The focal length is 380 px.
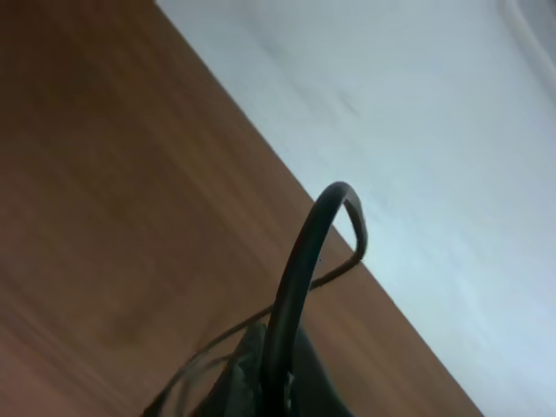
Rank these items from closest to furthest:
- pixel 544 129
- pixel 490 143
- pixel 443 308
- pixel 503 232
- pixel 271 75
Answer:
pixel 544 129 → pixel 490 143 → pixel 503 232 → pixel 271 75 → pixel 443 308

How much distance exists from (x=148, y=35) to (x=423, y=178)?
1.463ft

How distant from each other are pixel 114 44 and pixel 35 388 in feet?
1.43

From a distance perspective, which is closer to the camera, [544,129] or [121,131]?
[544,129]

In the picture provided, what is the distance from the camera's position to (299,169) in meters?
0.62

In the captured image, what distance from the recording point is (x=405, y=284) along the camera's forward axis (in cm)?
63.2

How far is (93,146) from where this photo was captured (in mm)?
471

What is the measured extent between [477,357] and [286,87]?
0.55 m

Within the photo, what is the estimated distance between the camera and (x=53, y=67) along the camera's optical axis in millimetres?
471

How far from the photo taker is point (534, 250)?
462 millimetres

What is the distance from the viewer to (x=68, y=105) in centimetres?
46.8

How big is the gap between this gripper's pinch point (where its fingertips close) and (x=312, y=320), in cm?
50.0

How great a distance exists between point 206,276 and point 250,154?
206 mm

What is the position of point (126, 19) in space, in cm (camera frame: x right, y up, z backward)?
(-22.0, 27.5, -54.7)

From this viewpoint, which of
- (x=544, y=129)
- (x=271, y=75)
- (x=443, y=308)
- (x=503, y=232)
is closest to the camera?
(x=544, y=129)

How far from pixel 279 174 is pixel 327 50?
0.21 m

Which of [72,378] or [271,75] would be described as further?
[271,75]

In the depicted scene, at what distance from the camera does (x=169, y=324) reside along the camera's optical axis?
0.46m

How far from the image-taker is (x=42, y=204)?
0.42 meters

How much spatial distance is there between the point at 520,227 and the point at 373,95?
0.24 meters

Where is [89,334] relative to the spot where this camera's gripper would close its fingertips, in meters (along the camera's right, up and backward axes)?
(-0.207, -0.104, -0.318)

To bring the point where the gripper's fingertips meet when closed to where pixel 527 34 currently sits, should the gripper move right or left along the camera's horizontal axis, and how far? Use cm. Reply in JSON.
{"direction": "right", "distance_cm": 23.4}

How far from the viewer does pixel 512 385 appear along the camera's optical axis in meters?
0.63

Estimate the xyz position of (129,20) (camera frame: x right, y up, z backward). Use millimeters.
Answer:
(-216, 274, -547)

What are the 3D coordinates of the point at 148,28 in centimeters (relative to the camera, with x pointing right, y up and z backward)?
(-19.3, 26.9, -56.1)

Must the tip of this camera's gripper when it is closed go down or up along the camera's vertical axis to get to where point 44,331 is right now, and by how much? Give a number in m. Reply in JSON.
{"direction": "down", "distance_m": 0.095}

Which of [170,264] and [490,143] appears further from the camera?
[170,264]
